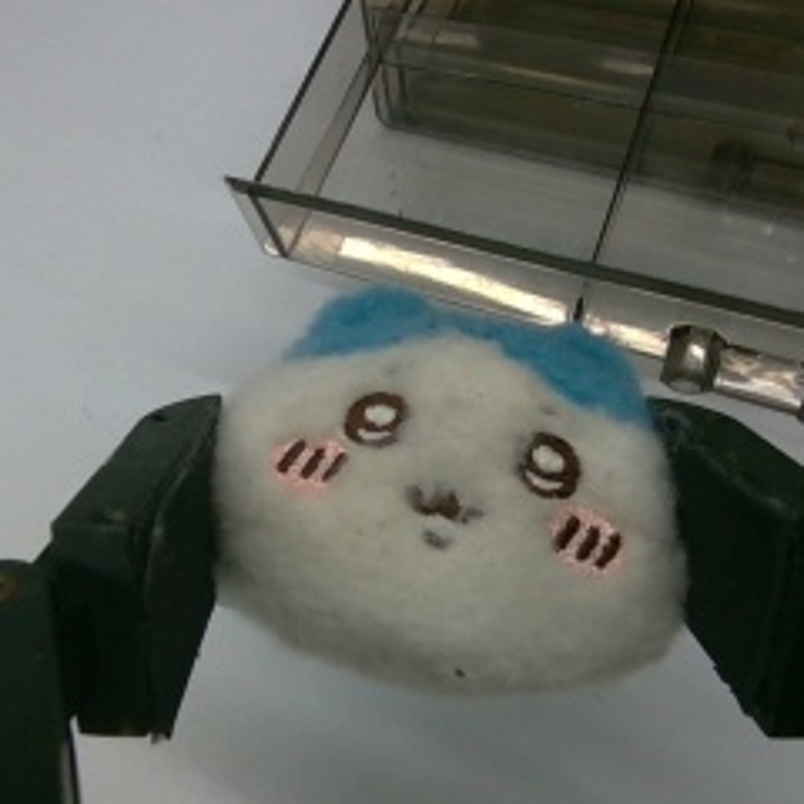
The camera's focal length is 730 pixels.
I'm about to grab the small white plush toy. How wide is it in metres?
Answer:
The small white plush toy measures 0.049 metres across.
